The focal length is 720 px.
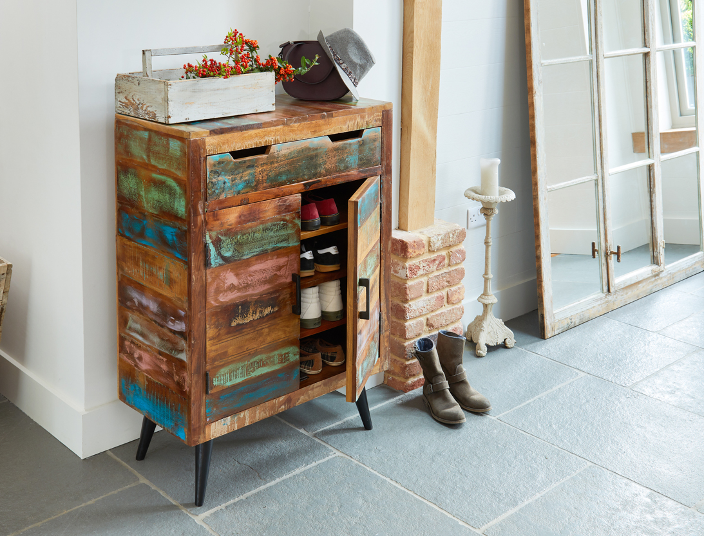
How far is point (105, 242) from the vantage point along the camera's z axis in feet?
6.75

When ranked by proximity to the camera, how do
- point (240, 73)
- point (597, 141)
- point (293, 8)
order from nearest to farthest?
point (240, 73), point (293, 8), point (597, 141)

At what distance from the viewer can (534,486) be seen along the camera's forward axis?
6.77 ft

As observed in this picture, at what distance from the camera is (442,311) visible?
2.70 m

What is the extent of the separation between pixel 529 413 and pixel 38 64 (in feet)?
6.25

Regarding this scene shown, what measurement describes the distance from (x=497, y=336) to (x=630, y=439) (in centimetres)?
77

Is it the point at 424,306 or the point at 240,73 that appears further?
the point at 424,306

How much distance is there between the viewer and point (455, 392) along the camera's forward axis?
252 centimetres

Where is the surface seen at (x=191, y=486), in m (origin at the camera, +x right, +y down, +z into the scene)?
(-0.46, 0.62, 2.04)

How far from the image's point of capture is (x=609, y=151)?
334 cm

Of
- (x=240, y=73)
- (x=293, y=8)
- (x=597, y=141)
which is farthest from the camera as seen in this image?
(x=597, y=141)

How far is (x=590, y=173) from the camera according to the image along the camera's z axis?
3.21 meters

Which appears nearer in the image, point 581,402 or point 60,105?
point 60,105

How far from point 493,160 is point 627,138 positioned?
1.02 metres

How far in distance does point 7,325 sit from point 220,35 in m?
1.26

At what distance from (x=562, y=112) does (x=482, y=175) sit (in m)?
0.57

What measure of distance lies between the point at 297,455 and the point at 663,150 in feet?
8.46

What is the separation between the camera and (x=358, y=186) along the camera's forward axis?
2168mm

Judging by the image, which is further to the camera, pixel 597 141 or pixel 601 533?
pixel 597 141

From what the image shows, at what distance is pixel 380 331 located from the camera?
2.29 metres

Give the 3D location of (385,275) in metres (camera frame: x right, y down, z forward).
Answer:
(0.11, 0.02, 2.28)

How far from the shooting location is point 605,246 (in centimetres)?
330

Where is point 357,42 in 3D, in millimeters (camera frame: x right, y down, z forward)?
(15, -666, 2110)
